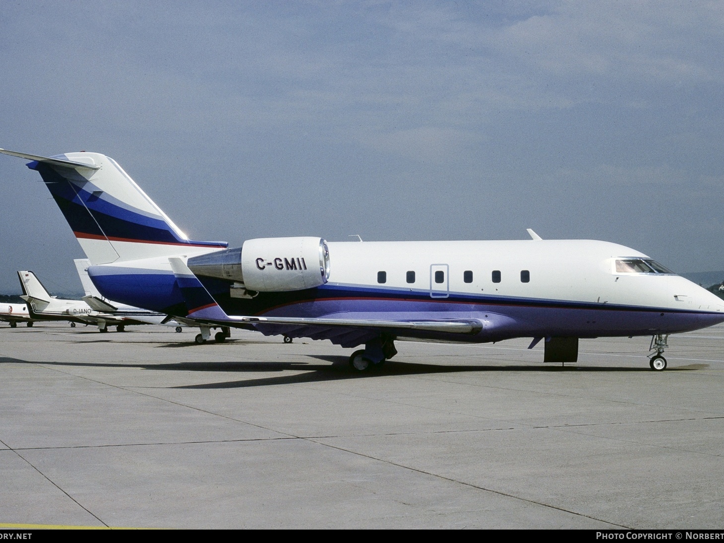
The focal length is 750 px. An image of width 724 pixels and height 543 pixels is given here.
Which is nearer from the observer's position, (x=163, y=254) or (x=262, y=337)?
(x=163, y=254)

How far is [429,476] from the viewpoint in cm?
752

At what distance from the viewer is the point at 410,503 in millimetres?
6440

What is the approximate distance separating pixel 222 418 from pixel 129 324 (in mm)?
37859

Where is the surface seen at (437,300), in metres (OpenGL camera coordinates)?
(1.91, -0.73, -18.92)

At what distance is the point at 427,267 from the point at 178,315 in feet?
22.5

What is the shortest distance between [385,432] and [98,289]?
43.6 feet

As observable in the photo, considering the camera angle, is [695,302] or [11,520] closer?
[11,520]

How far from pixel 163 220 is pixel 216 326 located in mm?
3356

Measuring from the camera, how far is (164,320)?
33.8 meters

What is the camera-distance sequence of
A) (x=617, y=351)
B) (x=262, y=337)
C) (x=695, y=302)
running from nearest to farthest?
(x=695, y=302)
(x=617, y=351)
(x=262, y=337)

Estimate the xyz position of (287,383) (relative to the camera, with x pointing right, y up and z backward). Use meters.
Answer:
(-1.66, -2.50, -16.69)

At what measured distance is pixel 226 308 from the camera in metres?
20.2

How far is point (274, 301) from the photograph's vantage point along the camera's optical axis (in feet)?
64.6

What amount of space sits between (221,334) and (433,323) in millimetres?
19502

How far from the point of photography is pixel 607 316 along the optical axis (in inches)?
721

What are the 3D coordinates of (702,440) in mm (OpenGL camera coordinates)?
(4243, -2108, -9361)

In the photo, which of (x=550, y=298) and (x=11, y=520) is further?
(x=550, y=298)

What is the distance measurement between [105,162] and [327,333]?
8.17m

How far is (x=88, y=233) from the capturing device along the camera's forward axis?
20861 mm

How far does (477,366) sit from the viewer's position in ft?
68.9

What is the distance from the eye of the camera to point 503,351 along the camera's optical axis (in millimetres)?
27938

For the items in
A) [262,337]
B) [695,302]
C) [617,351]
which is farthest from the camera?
[262,337]
